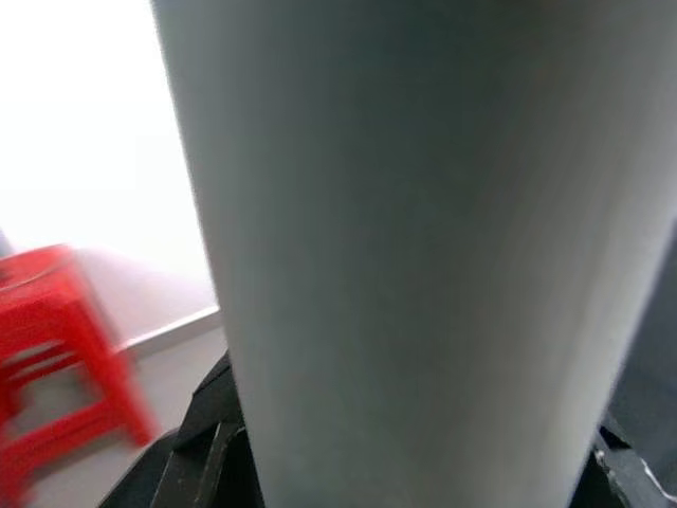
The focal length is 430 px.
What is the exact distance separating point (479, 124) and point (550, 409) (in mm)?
40

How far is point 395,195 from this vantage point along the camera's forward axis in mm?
42

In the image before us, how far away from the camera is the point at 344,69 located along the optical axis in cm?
3.9

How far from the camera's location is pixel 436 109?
39 mm

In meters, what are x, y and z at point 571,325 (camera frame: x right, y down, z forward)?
(0.027, 0.009, 0.050)

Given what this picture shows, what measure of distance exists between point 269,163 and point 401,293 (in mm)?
20

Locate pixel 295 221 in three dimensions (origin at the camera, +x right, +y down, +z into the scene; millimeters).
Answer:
(-5, -2, 45)

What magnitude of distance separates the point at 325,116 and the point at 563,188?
0.93 inches

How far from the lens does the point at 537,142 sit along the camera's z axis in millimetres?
40

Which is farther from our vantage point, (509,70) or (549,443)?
(549,443)

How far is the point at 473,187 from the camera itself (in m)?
0.042

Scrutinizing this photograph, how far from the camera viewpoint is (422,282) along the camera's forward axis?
0.047 metres

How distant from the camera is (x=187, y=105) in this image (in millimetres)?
43

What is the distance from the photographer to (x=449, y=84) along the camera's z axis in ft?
0.127

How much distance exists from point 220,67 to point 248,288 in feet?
0.079

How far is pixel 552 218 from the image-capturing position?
1.70 inches

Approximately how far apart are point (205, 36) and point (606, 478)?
0.076 metres

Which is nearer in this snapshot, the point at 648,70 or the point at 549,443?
the point at 648,70

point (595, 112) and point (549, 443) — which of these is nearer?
point (595, 112)

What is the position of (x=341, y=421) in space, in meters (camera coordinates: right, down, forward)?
(0.000, 0.023, 0.057)
